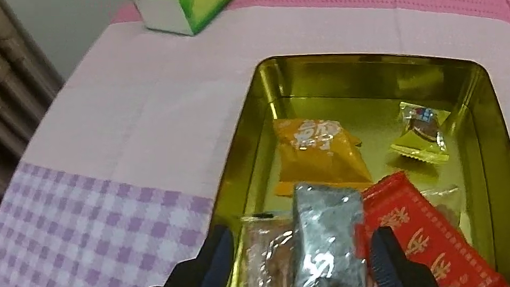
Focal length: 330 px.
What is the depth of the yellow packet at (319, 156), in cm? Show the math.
True size ≈ 5.5 cm
Opposite edges: (280, 157), (361, 156)
Size in the image = √((361 - 280)² + (157 - 156)²) = 81 px
Depth = focal length · true size / size in the image = 330 · 5.5 / 81 = 22.4 cm
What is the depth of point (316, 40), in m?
0.33
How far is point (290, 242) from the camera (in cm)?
18.0
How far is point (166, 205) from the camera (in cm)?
23.9
